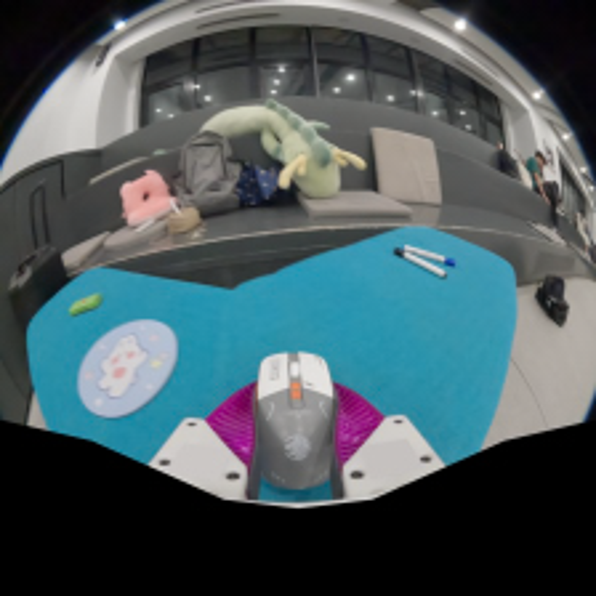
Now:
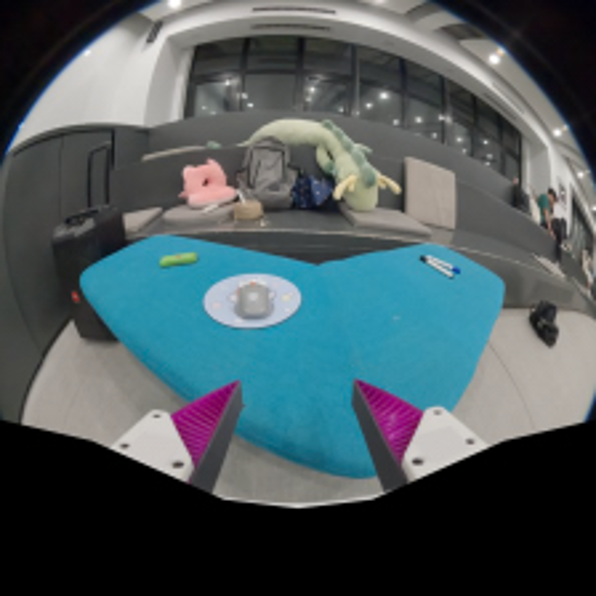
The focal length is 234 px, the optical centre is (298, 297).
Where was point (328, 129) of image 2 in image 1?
[273, 109]
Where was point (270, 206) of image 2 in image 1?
[210, 210]
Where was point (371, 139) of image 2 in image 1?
[330, 115]
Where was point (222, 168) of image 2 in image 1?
[161, 177]
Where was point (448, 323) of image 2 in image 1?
[436, 382]
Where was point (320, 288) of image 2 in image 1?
[211, 338]
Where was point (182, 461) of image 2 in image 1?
on the gripper
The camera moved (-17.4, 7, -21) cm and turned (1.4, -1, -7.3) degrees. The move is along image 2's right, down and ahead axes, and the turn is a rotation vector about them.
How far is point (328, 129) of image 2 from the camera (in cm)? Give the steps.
Same point in image 1: (273, 109)
Lens distortion: too large to triangulate
Estimated depth ≈ 112.3 cm
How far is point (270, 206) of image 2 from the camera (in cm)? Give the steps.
Same point in image 1: (210, 210)
Lens distortion: too large to triangulate
Estimated depth ≈ 121.6 cm
